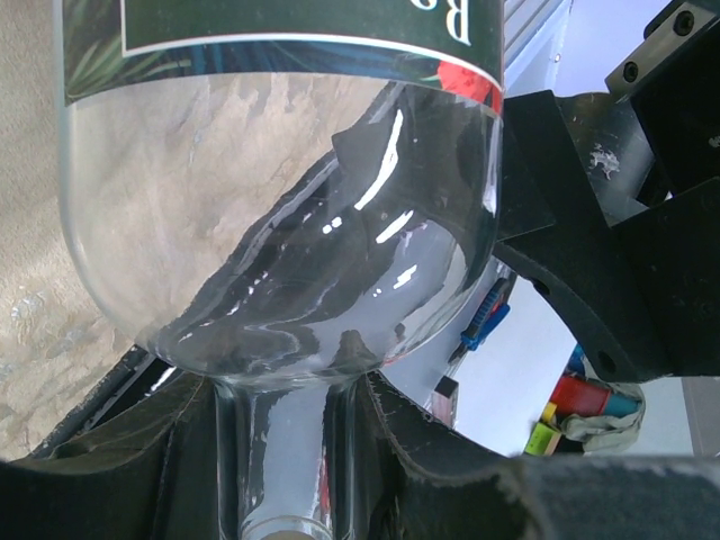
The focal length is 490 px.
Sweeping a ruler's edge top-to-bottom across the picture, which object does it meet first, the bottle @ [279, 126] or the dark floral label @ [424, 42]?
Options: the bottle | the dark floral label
the dark floral label
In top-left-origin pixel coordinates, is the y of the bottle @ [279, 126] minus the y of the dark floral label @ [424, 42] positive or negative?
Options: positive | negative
positive
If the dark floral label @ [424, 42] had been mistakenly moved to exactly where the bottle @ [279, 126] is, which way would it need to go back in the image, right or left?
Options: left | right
right
